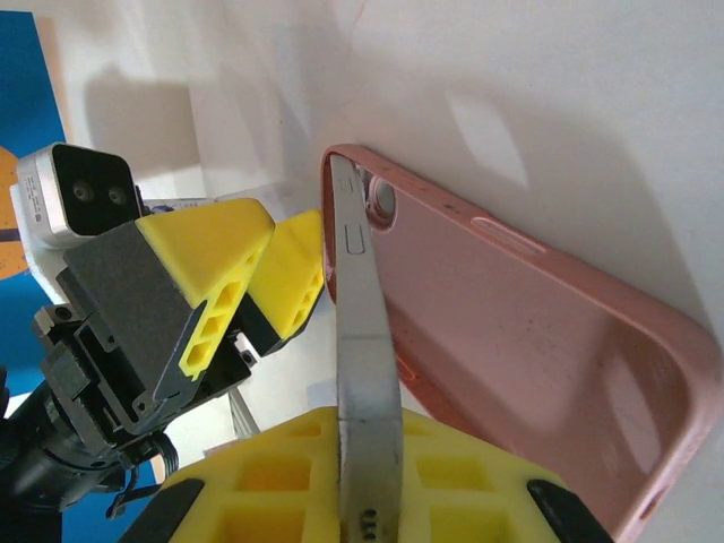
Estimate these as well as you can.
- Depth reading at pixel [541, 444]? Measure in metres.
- ~0.110 meters
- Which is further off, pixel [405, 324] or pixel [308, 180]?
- pixel [308, 180]
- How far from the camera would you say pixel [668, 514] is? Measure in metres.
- ~0.093 meters
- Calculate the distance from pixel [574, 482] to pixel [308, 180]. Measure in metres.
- ~0.179 meters
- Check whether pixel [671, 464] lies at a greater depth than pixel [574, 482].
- no
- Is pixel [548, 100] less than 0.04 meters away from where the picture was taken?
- no
